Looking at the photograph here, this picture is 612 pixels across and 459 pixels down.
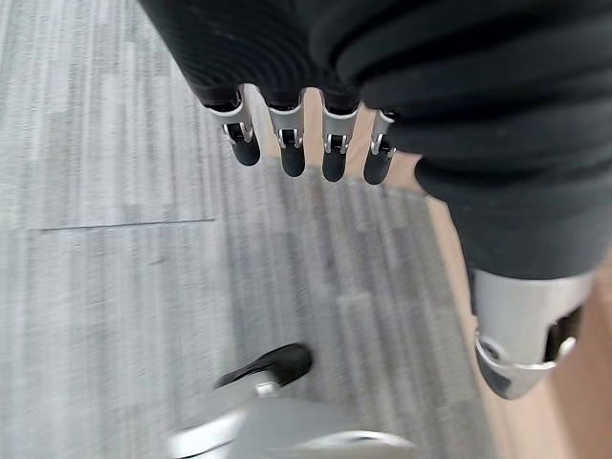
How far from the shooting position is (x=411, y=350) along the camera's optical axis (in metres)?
0.629

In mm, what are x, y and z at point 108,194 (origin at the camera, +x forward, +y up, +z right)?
(581, 98, -396)

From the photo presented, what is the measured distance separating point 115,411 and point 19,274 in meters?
0.289

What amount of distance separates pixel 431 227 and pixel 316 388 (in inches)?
17.41

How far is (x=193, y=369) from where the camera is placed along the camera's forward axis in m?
0.537

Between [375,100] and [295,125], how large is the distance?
89mm

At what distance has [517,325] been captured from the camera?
4.08 inches

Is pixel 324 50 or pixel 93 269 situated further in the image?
pixel 93 269

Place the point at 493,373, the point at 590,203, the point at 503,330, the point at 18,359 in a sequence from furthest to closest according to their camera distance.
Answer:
the point at 18,359, the point at 493,373, the point at 503,330, the point at 590,203

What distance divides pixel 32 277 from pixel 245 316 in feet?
1.218

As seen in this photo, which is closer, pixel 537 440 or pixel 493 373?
pixel 493 373

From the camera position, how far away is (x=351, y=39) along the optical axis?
0.055 m

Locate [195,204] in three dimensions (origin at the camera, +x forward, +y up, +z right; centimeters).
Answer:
(61.0, 8.3, -24.0)

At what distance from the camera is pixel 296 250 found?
630mm

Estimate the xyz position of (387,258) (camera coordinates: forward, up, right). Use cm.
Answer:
(67.0, -3.0, 16.6)

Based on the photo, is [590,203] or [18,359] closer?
[590,203]

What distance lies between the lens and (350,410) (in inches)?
22.58

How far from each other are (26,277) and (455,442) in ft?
2.800

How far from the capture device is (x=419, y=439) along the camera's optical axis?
58.6 cm

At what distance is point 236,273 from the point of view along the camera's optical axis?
0.593 m

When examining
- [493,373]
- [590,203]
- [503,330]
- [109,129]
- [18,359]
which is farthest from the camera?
[109,129]

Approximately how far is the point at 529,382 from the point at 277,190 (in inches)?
22.70

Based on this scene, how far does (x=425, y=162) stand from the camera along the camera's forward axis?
72 millimetres
